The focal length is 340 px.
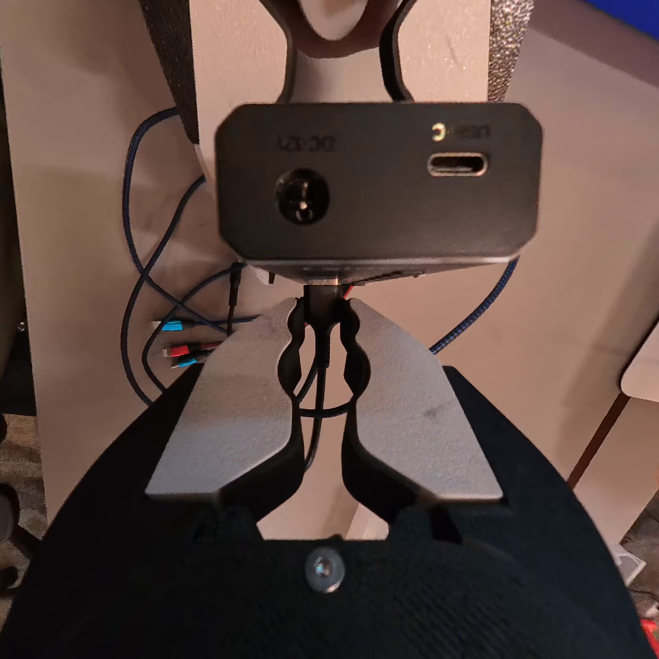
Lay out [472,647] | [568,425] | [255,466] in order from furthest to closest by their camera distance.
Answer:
[568,425], [255,466], [472,647]

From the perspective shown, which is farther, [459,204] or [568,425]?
[568,425]

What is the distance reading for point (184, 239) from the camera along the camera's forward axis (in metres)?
0.24

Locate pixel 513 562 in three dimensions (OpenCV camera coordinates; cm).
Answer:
(2.9, 3.7, 5.5)

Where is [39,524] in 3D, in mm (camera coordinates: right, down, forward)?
(-976, 654, 1147)

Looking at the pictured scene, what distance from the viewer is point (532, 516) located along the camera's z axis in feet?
0.20

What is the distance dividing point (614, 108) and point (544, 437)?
1.085ft

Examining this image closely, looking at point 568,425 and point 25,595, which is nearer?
point 25,595

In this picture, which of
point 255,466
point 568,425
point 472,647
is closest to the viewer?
point 472,647

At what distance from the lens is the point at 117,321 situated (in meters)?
0.26

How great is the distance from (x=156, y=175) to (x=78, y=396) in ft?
0.60

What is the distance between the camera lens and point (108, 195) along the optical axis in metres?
0.22

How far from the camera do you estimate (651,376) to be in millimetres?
397

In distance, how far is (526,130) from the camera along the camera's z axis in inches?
2.11

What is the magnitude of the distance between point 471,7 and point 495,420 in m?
0.11

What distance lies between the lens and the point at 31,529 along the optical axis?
1.15m

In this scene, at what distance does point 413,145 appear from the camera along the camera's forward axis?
2.11 inches

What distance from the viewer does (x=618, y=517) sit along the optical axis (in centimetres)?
51.3

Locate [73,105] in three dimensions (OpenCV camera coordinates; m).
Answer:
(-0.151, -0.133, 0.201)

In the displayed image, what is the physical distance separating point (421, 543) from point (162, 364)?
26.9 centimetres

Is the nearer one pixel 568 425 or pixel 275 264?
pixel 275 264

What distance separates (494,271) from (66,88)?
330mm

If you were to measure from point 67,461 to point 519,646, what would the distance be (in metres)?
0.36
